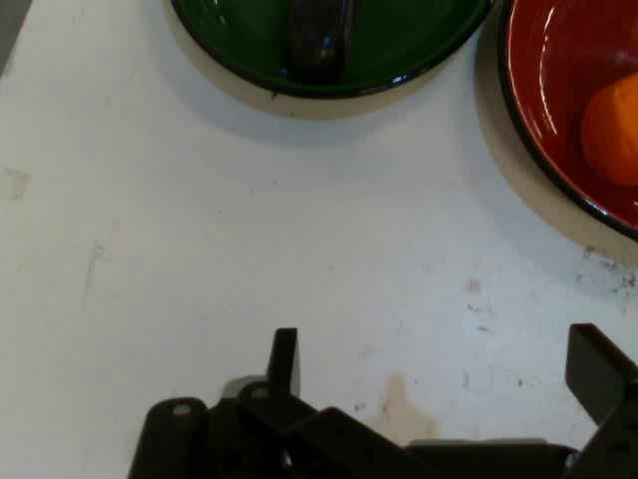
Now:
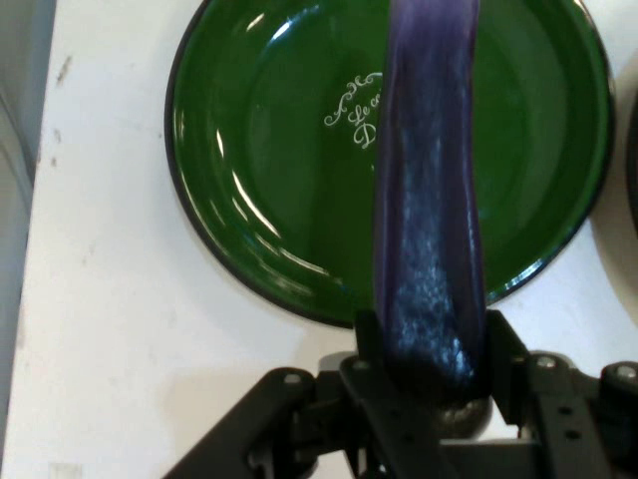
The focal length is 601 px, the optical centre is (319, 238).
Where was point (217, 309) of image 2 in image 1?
[170, 74]
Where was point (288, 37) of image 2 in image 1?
out of view
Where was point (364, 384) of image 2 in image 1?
out of view
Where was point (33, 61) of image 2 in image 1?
out of view
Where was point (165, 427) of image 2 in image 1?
[107, 153]
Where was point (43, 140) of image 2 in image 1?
out of view
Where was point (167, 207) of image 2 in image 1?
out of view
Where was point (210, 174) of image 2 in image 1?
out of view
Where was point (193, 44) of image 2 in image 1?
out of view
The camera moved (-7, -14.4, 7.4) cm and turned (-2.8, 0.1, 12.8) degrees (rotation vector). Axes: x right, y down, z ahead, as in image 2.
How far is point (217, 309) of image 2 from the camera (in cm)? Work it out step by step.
Same point in image 1: (170, 74)
Lens distortion: small
With the camera's turn undone = (170, 74) rotated by (2.8, -0.1, -12.8) degrees = (131, 80)
Shift in y = 80 - 309 = -229 px
Pixels from centre = 80 - 238 = -158 px
Depth = (focal length · move down - pixels from centre · move ahead) / shift = (601 · (-14.4) - (-158) · 7.4) / (-229) = (-8654.4 - (-1169.2)) / (-229) = -7485.2 / (-229) = 32.7 cm
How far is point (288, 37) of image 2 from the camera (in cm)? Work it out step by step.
Same point in image 1: out of view, so can't triangulate
Depth ≈ 34.1 cm
